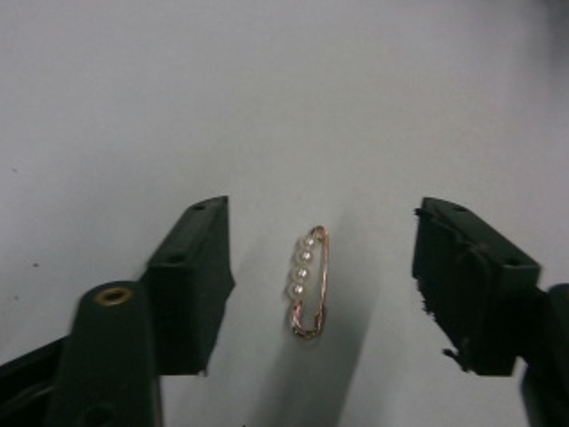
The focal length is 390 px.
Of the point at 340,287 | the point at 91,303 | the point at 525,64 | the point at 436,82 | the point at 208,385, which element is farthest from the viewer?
the point at 525,64

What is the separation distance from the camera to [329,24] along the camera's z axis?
0.199m

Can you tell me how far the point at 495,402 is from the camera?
0.385ft

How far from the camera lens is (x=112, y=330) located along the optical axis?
0.059 meters

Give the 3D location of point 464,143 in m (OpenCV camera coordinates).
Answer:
(0.082, -0.032, 0.174)

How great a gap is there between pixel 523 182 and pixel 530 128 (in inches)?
1.49

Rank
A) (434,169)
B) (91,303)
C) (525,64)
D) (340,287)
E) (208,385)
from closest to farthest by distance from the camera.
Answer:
(91,303)
(208,385)
(340,287)
(434,169)
(525,64)

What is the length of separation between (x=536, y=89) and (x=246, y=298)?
195mm

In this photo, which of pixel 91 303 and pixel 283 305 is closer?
pixel 91 303

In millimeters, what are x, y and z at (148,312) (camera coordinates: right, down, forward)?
(-22, 16, 64)

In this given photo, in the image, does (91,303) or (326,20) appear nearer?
(91,303)

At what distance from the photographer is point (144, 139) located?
5.56 inches

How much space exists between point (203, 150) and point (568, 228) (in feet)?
0.502

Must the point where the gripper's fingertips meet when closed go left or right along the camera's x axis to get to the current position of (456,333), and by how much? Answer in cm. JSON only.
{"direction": "right", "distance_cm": 2.6}

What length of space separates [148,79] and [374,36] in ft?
0.388

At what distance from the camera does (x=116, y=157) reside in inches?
5.32

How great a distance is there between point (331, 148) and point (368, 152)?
1.6cm

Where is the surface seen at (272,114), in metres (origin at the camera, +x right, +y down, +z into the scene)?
(-0.005, -0.041, 0.160)

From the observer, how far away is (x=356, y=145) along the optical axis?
6.30 inches

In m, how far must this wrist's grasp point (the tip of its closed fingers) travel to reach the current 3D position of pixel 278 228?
0.024

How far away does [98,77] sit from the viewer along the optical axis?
0.152m

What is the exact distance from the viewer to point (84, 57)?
15.6cm

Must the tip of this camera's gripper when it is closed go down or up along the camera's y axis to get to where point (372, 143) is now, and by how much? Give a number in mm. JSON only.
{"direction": "up", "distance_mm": 37}

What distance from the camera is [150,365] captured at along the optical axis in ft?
0.173

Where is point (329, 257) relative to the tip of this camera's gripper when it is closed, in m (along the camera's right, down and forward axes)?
(0.005, 0.007, 0.018)
